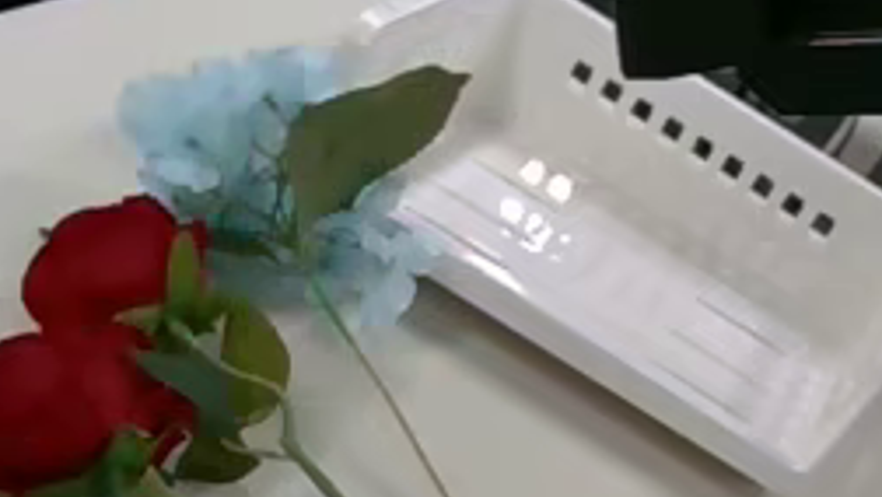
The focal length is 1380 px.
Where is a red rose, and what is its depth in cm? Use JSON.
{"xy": [54, 404], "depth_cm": 51.7}
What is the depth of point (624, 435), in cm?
78.0
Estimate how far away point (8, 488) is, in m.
0.526
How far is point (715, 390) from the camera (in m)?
0.848
